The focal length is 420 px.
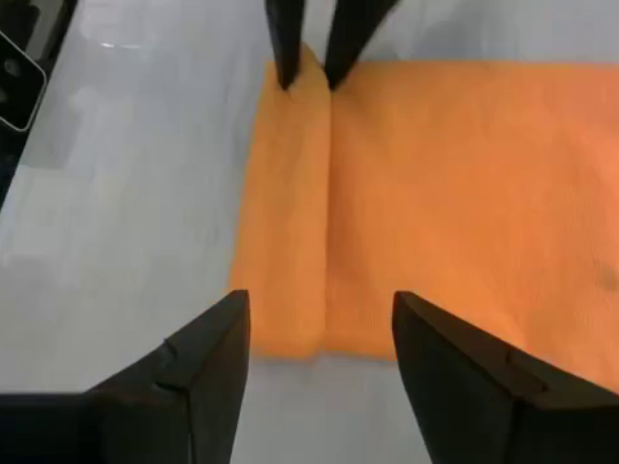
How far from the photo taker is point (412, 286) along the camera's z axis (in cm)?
18.7

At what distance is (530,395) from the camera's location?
60 mm

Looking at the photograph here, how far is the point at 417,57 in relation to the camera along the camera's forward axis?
230 mm

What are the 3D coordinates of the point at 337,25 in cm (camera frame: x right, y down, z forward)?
(1.3, -10.2, 20.6)

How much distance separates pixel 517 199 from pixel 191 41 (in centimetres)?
20.2

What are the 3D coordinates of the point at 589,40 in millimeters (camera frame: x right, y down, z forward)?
(144, -99, 223)

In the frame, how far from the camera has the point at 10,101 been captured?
0.225 meters

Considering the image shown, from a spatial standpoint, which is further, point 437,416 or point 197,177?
point 197,177

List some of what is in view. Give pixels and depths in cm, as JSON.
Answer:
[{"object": "narrow roll", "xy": [290, 205], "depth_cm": 19.0}]

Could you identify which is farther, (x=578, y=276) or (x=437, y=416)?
(x=578, y=276)

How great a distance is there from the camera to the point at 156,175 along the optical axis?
0.722ft

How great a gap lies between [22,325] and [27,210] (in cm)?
6.3

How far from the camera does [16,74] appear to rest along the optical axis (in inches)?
8.91

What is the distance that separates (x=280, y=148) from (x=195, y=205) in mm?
53

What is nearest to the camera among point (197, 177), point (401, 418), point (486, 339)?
point (486, 339)

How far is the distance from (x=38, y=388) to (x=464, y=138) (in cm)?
23.7

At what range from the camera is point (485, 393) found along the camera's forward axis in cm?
6.7

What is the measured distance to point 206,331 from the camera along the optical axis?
78 millimetres
